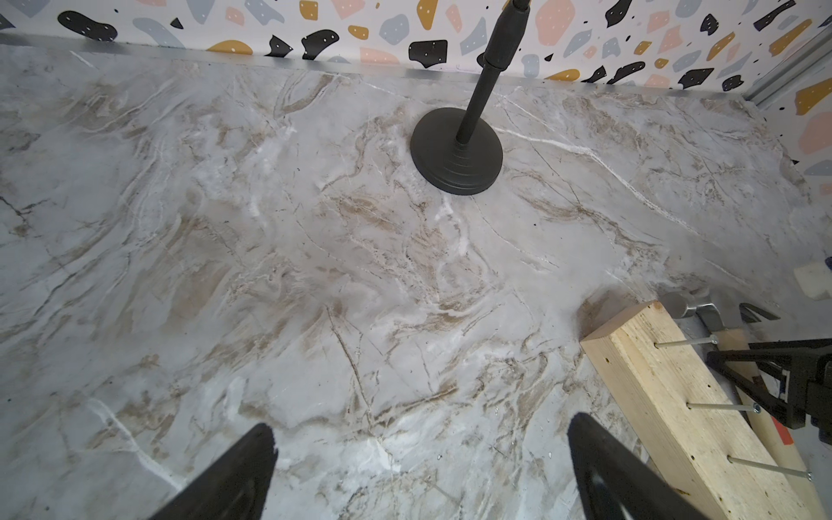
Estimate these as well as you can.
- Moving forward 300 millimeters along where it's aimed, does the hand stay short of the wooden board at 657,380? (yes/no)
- No.
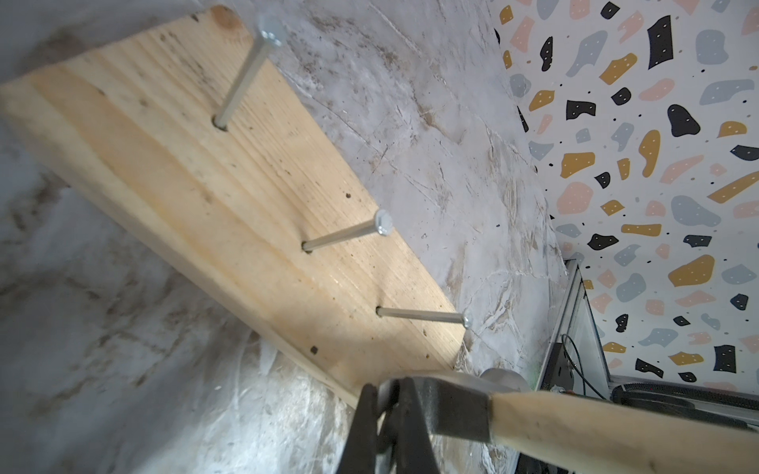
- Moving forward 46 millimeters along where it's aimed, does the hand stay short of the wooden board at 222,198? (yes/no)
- No.
